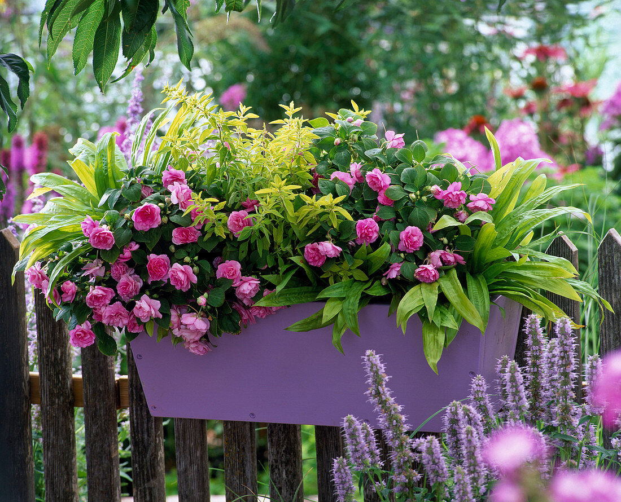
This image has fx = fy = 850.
### whats closer to the camera the vertical fence slat at <55, 404> or the purple agastache flower spike at <391, 423>
Reply in plain English.
Comparing the vertical fence slat at <55, 404> with the purple agastache flower spike at <391, 423>, the nearer to the camera is the purple agastache flower spike.

### whats closer to the camera the point at <274, 253> or the point at <47, 413>
Reply in plain English.
Comparing the point at <274, 253> with the point at <47, 413>, the nearer to the camera is the point at <274, 253>.

### What's the distance from my viewpoint to the green leaf at <106, 49>? Answer in m. Reply in plain English.
From where the picture was taken, the green leaf at <106, 49> is about 1.20 m away.

